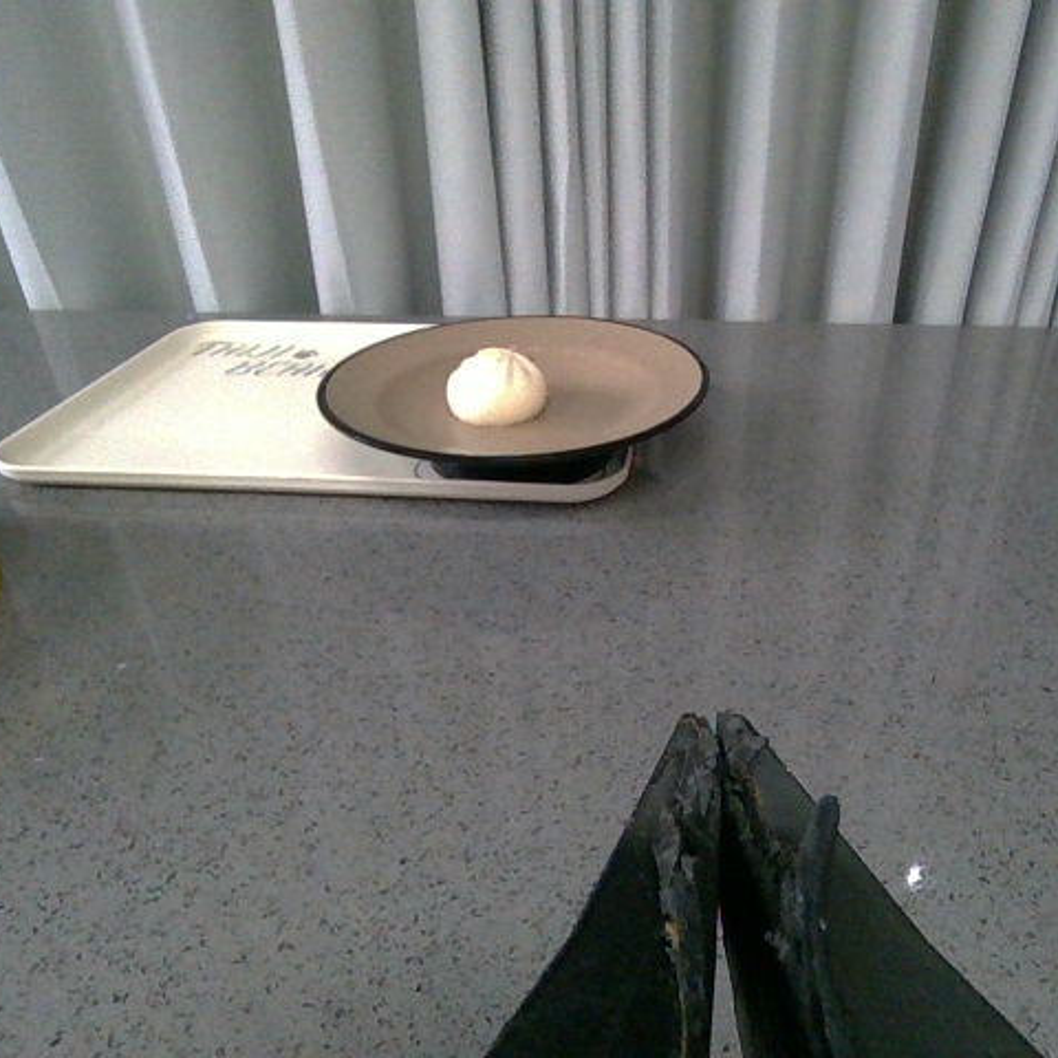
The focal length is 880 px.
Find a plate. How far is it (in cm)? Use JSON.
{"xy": [622, 380], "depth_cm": 55.7}
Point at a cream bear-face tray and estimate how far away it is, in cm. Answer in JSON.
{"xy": [210, 408], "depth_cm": 59.2}
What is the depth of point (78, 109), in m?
0.74
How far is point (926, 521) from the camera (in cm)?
47.0
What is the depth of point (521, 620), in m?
0.39
